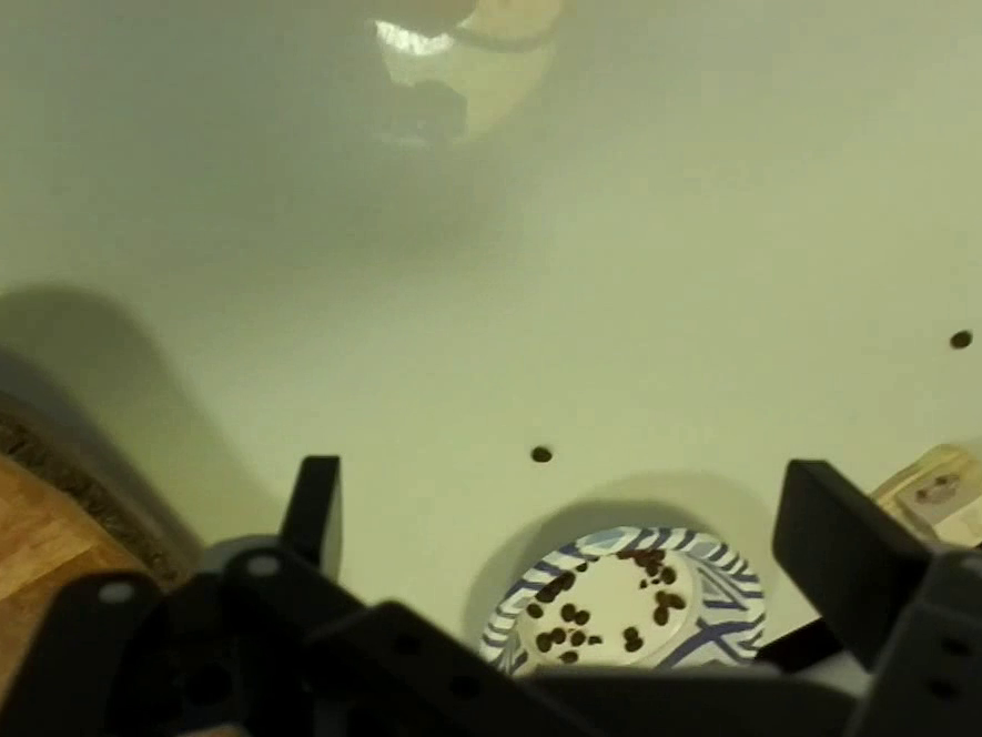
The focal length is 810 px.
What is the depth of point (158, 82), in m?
0.30
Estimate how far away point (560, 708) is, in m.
0.08
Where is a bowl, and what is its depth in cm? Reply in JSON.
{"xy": [727, 632], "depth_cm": 43.8}
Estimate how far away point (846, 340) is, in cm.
39.1
